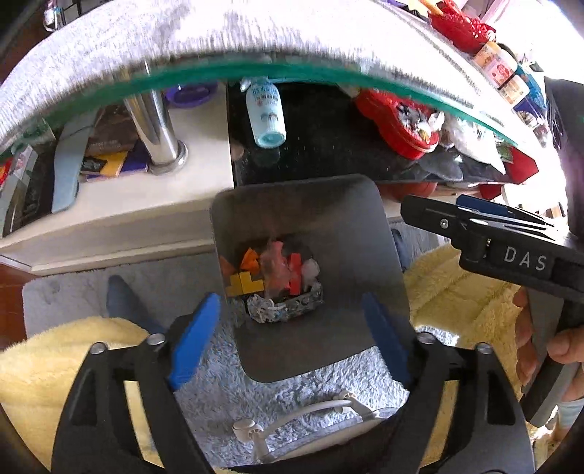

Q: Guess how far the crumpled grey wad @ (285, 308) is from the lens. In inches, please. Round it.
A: approximately 8 inches
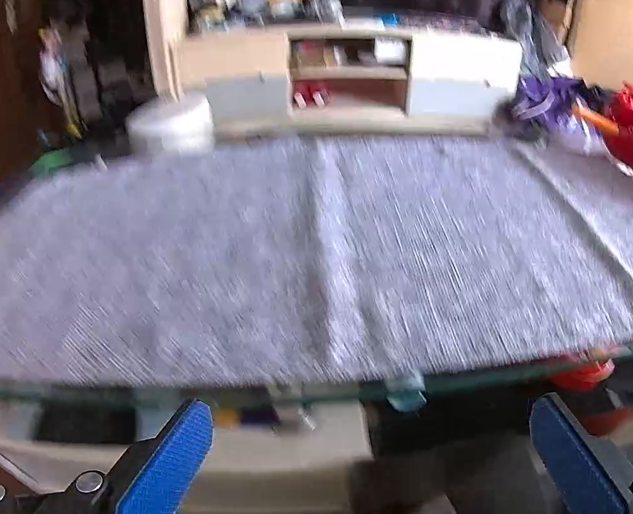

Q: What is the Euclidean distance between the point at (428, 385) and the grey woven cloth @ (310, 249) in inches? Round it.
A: approximately 7 inches
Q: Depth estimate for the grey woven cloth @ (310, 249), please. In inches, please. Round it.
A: approximately 14 inches
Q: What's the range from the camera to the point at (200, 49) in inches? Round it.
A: approximately 57 inches
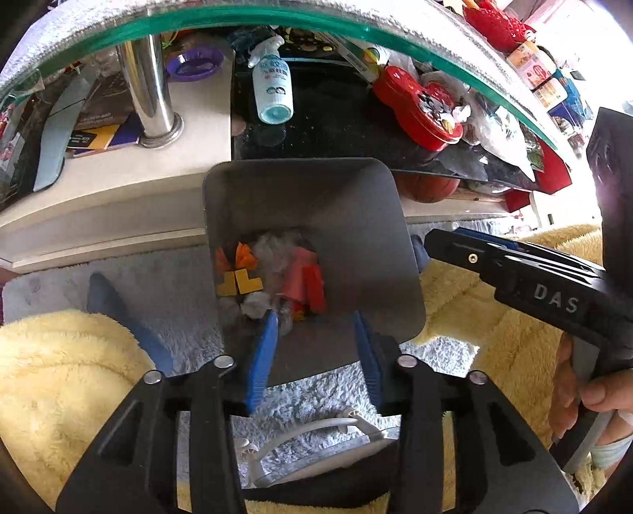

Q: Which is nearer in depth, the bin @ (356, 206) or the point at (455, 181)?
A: the bin @ (356, 206)
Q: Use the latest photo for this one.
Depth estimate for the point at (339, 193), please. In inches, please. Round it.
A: approximately 9 inches
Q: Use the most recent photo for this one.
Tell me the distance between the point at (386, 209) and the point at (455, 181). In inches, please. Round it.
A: approximately 10 inches
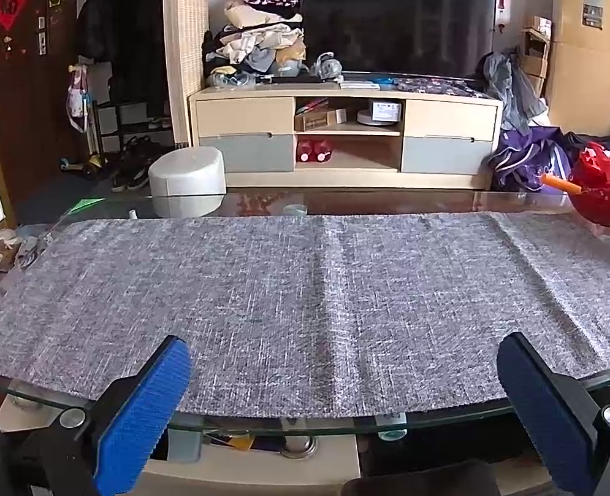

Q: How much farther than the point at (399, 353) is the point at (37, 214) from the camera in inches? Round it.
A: approximately 50 inches
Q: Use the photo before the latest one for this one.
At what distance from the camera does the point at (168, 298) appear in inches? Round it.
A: approximately 14 inches
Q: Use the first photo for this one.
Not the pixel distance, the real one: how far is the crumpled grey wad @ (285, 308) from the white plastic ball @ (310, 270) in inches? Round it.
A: approximately 2 inches
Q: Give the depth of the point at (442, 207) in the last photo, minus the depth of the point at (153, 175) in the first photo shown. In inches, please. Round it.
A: 19 inches
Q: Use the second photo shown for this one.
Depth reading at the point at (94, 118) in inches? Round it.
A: approximately 75 inches
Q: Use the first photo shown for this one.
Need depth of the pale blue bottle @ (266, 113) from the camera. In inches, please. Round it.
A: approximately 9 inches
